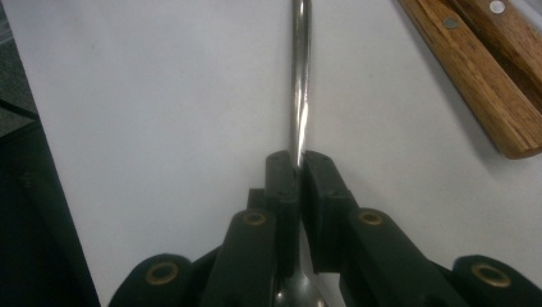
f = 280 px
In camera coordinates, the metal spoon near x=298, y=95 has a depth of 13 cm.
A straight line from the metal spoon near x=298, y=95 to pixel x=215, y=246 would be 7 cm long.
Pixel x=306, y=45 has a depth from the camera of 13 cm.
